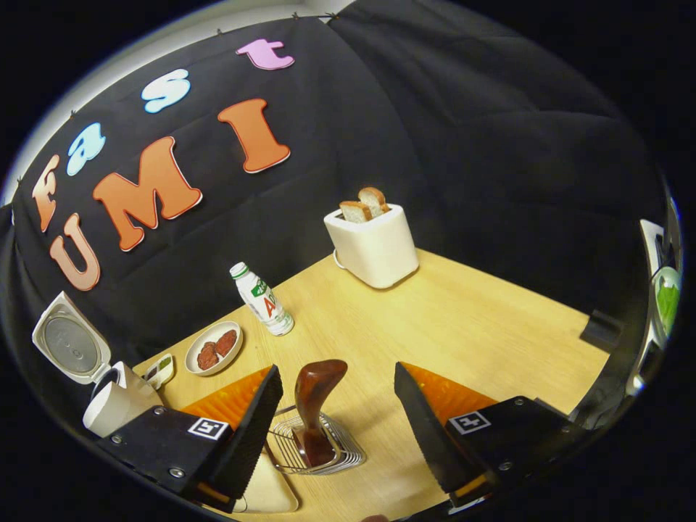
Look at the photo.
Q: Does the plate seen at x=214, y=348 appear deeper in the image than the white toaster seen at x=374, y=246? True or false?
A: True.
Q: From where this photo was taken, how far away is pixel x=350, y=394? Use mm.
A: 284mm.
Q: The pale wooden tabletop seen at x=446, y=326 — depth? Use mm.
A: 332mm.
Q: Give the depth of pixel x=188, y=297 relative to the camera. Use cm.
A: 67.8cm.
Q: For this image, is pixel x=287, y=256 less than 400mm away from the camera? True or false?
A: False.
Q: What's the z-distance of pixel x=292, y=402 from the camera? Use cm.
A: 30.0cm.
